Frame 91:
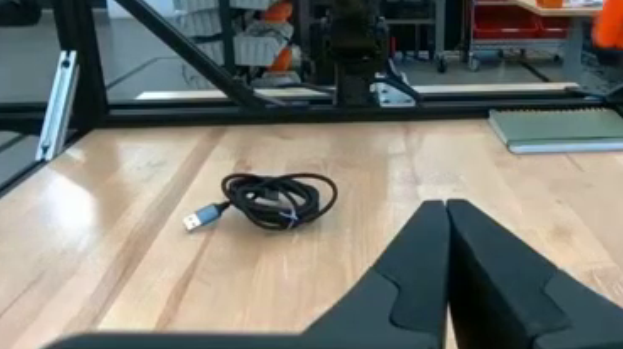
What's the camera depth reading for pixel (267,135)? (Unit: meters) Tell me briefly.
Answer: 0.710 metres or so.
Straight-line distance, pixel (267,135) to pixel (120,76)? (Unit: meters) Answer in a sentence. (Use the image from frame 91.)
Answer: That's roughly 3.455 metres.
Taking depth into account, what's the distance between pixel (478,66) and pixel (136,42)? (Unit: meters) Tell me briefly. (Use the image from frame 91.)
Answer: About 2.762 metres.
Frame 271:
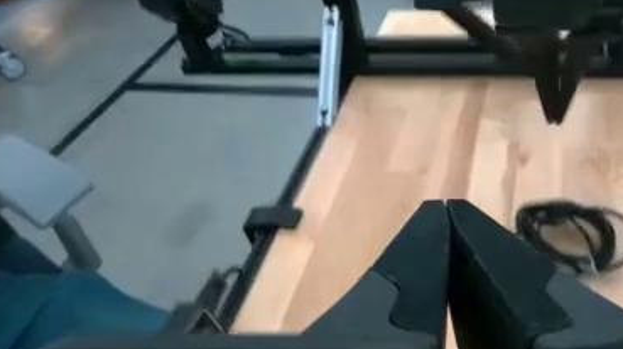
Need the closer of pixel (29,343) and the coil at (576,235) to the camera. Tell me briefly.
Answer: the coil at (576,235)
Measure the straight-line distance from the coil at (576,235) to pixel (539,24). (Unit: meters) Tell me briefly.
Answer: 0.271 metres
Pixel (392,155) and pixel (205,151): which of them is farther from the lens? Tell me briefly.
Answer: Pixel (205,151).
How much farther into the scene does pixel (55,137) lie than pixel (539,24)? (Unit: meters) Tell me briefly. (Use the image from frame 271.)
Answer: Estimated 2.071 metres.
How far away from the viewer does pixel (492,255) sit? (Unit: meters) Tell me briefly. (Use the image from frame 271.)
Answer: Close to 0.077 metres.
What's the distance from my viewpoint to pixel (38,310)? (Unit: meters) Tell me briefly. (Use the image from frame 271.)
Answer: Looks like 0.809 metres.
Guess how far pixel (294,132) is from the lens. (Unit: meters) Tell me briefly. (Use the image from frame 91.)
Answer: Roughly 0.718 metres.
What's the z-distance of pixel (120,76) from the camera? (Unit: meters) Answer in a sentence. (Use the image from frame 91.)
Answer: The camera is 3.880 metres from pixel (120,76).
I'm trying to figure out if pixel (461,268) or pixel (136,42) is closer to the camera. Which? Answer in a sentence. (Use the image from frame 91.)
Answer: Pixel (461,268) is nearer.
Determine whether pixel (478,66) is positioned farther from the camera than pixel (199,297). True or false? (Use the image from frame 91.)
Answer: true
